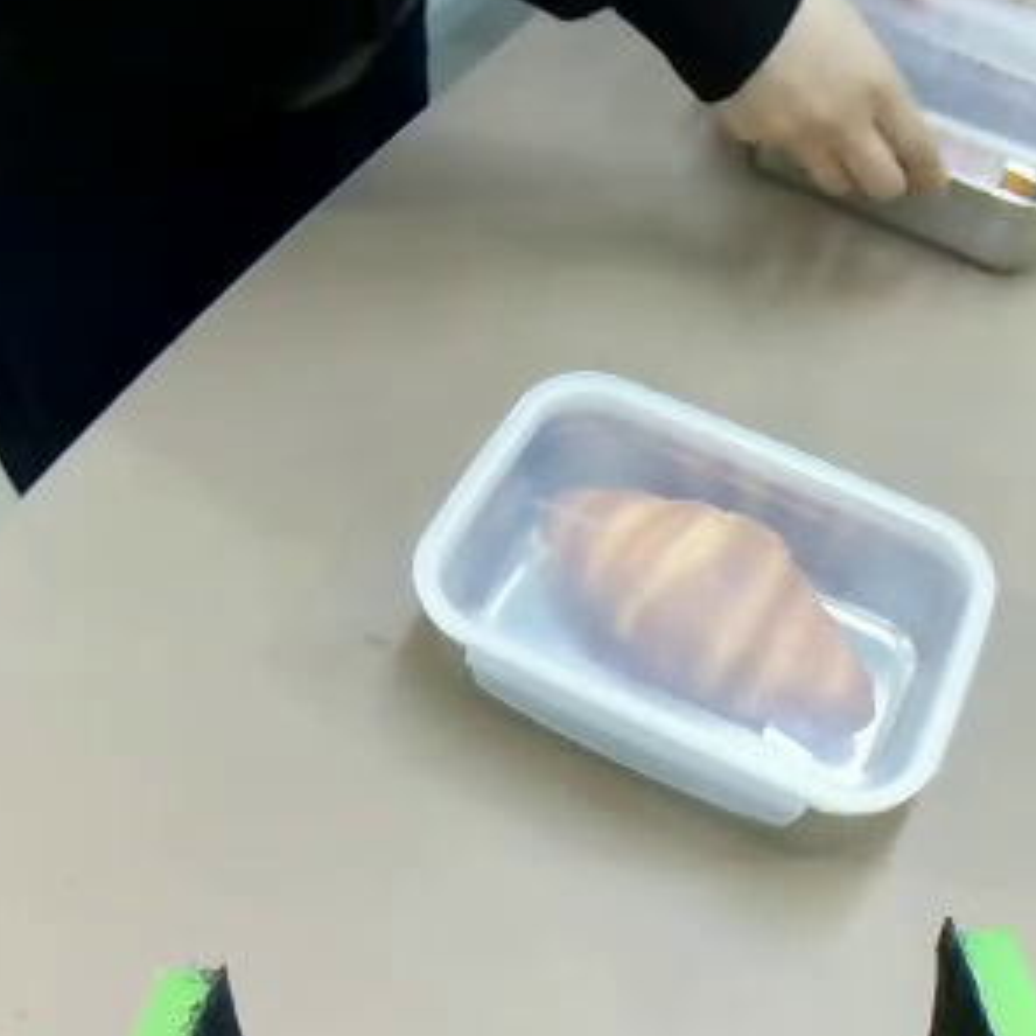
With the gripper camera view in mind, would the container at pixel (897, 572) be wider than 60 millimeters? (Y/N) Y
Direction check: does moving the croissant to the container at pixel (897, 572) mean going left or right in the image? right
